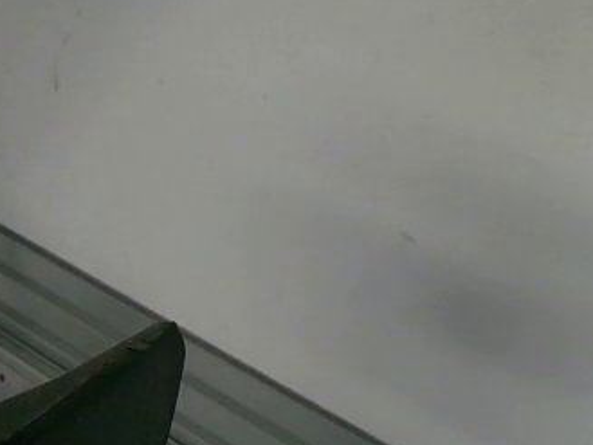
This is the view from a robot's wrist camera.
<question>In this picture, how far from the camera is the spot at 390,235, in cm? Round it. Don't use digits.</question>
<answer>forty-one centimetres</answer>
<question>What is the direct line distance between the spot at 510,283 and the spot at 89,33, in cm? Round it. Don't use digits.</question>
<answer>thirty-five centimetres</answer>
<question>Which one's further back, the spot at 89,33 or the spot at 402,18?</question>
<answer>the spot at 89,33</answer>
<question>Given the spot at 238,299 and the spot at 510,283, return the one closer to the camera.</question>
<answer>the spot at 510,283</answer>
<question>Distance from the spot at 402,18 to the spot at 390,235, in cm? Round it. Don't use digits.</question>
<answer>thirteen centimetres</answer>
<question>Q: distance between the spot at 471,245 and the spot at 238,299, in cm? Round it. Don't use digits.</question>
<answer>sixteen centimetres</answer>
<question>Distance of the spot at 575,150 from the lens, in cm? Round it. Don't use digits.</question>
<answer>thirty-five centimetres</answer>
